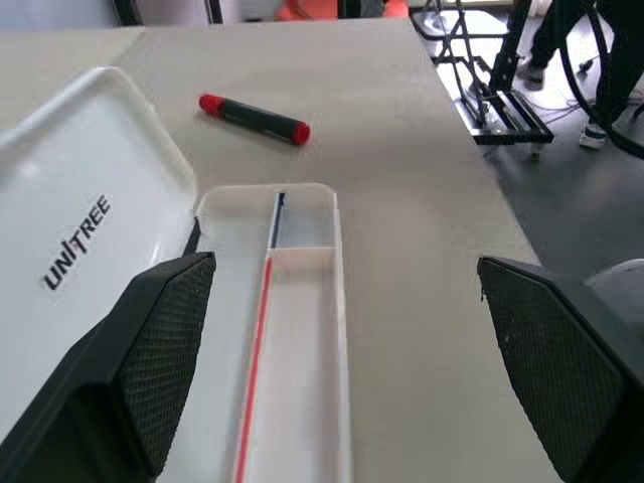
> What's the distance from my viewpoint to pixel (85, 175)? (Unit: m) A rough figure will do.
Approximately 0.18 m.
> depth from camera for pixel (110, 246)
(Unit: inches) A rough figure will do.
Approximately 7 in.
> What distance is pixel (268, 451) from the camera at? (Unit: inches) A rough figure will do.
Approximately 6 in.
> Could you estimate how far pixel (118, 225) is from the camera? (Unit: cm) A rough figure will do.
Approximately 19 cm.
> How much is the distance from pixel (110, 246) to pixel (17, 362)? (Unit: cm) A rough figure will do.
Approximately 6 cm.
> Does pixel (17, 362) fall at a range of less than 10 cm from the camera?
No.
